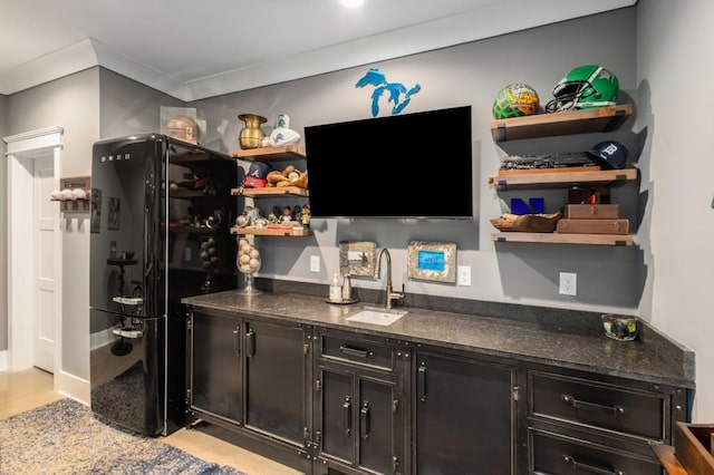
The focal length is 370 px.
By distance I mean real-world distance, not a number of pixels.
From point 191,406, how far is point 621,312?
2689 mm

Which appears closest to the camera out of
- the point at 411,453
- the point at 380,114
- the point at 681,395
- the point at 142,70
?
the point at 681,395

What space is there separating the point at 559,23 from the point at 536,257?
1284 mm

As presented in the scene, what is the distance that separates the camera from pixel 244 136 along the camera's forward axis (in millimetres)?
2721

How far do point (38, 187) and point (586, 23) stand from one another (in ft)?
15.0

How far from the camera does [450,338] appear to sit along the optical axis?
1.71 metres

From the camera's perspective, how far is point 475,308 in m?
2.21

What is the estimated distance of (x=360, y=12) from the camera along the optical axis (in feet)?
7.29

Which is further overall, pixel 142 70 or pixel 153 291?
pixel 142 70

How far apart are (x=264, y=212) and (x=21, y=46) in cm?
213

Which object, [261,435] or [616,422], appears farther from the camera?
[261,435]

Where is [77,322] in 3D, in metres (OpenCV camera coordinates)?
(-2.19, 0.67, 2.89)

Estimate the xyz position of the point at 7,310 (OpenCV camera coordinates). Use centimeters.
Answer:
(-324, 68, 342)

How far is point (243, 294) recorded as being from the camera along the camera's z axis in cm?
277

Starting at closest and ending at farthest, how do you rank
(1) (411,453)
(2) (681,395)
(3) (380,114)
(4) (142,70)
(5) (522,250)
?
(2) (681,395), (1) (411,453), (5) (522,250), (3) (380,114), (4) (142,70)

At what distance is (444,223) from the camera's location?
2.33 meters

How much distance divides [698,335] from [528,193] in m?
1.03

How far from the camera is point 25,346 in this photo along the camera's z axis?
3.49 metres

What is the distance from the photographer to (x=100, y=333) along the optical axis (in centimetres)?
255

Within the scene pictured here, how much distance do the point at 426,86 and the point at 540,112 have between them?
0.71 metres

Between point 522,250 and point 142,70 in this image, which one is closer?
point 522,250

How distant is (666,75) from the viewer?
1535mm

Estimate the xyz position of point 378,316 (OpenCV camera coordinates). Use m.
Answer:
(0.13, 0.47, 2.23)
